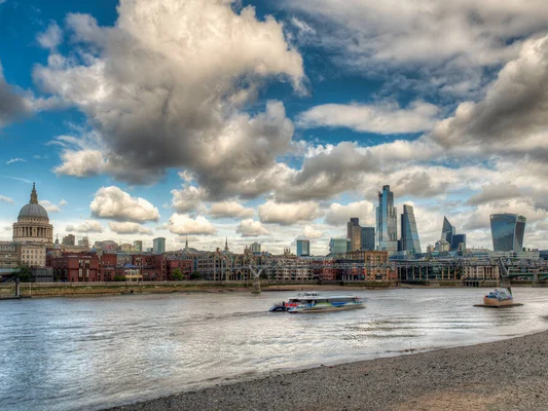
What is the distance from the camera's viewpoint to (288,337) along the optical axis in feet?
164

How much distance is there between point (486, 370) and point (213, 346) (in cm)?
2308

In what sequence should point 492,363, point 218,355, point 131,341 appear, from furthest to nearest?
point 131,341 > point 218,355 > point 492,363

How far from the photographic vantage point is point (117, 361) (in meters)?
37.6

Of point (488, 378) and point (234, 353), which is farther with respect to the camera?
point (234, 353)

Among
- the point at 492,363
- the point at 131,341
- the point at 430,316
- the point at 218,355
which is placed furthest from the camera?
the point at 430,316

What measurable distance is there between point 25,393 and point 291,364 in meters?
16.2

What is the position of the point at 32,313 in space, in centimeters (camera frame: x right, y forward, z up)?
(-3593, 7790, -1615)

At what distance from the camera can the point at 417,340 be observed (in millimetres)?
45947

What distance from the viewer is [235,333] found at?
2095 inches

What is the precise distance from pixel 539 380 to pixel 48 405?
2402 centimetres

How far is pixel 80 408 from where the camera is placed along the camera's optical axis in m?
25.4

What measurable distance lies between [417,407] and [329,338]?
2821 centimetres

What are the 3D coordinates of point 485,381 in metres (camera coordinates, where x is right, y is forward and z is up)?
(10.31, 25.54, -8.60)

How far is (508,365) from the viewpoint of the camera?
2942 cm

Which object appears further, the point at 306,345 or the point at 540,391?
the point at 306,345

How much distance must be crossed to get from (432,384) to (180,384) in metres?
13.8

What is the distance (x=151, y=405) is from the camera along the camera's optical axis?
2405 cm

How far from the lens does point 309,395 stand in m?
24.4

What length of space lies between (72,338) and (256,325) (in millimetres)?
21137

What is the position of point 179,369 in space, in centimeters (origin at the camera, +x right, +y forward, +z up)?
(-621, 3440, -1077)

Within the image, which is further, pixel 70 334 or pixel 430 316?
pixel 430 316

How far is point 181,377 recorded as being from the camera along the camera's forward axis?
31.8 m
